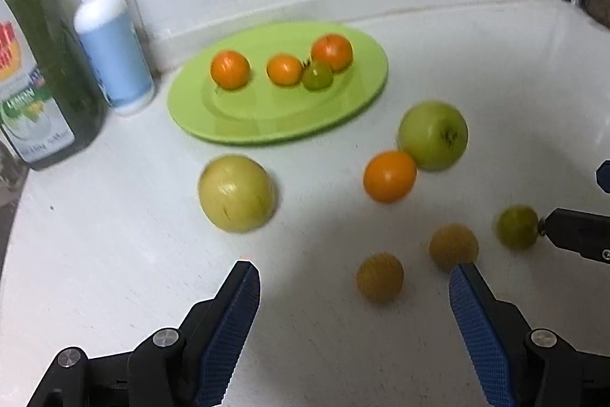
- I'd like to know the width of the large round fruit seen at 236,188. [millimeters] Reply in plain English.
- My estimate is 47 millimetres.
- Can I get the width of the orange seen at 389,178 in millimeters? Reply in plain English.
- Probably around 38 millimetres.
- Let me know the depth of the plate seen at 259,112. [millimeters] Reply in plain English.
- Depth: 314 millimetres.
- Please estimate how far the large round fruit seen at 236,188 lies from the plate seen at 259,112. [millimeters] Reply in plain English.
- I get 128 millimetres.
